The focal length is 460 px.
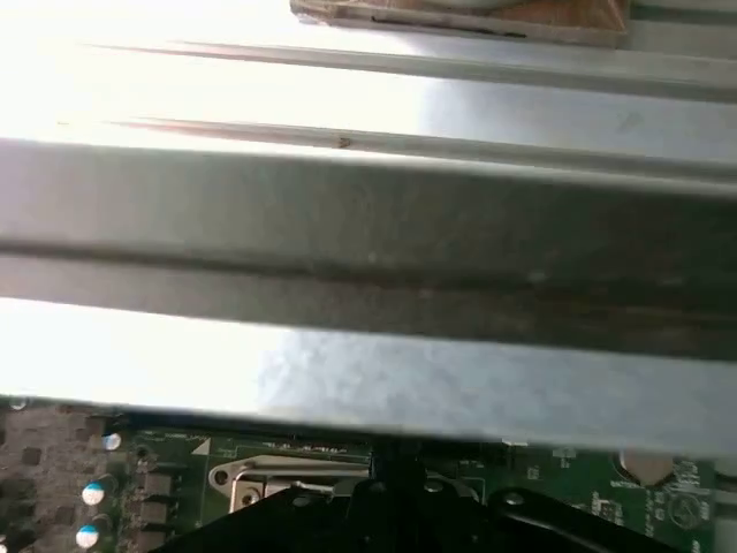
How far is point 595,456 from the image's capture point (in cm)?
17.5

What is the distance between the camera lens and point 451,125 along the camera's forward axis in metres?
0.213

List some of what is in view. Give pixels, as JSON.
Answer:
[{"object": "case wall", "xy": [369, 277]}]

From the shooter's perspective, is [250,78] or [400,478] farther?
[250,78]

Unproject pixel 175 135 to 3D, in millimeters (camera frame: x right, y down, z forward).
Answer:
(-89, -69, 213)

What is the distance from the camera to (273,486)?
16.9 centimetres

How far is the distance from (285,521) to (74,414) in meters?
0.128

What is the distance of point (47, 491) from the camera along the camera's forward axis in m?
0.174

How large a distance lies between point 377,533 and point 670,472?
0.144 m

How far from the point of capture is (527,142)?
0.212 meters

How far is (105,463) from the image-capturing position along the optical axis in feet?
0.574

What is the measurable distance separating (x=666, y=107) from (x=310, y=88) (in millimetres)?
169

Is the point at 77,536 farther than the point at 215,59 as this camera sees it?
No

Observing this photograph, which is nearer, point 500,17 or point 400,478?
point 400,478

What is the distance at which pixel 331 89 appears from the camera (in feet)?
0.705

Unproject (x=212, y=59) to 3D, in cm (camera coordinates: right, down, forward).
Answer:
(-7.3, -10.6, 21.7)

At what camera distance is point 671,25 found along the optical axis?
0.219 meters

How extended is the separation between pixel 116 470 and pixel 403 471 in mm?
119
